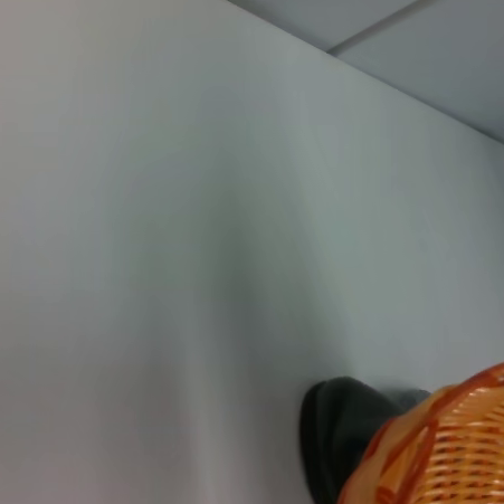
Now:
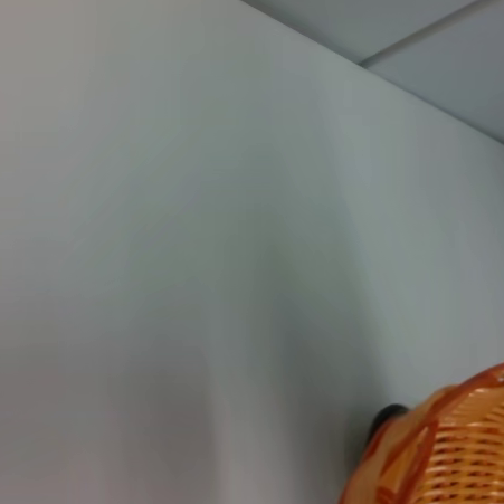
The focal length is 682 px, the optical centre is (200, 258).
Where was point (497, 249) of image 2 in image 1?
[469, 238]
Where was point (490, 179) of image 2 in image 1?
[462, 166]
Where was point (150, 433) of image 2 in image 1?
[99, 438]
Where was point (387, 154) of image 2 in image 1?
[354, 144]
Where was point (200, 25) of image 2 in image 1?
[155, 14]
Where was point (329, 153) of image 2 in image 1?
[292, 144]
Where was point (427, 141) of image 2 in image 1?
[396, 129]
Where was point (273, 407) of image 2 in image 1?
[230, 407]
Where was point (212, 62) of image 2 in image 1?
[168, 52]
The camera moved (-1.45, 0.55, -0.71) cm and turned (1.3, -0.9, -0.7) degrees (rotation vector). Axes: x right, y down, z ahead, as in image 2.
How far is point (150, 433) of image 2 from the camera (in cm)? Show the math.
In image 1: (99, 438)
Lens distortion: small
Without the rotation = (99, 438) rotated by (-1.3, 0.9, 0.7) degrees = (107, 453)
Disparity in x = 107 − 150 = -43 px
Pixels from centre = 107 − 200 = -93 px
Depth = (focal length × move right − pixels from centre × move ahead) / disparity = (682 × (-1.45) − (-93) × (-0.71)) / (-43) = (-988.9 − 66.03) / (-43) = -1054.93 / (-43) = 24.5 cm
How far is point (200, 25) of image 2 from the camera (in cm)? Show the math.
In image 1: (155, 14)
Lens distortion: small
Without the rotation = (155, 14) rotated by (-1.3, 0.9, 0.7) degrees = (169, 31)
Disparity in x = 169 − 200 = -31 px
Pixels from centre = 169 − 200 = -31 px
Depth = (focal length × move right − pixels from centre × move ahead) / disparity = (682 × (-1.45) − (-31) × (-0.71)) / (-31) = (-988.9 − 22.01) / (-31) = -1010.91 / (-31) = 32.6 cm
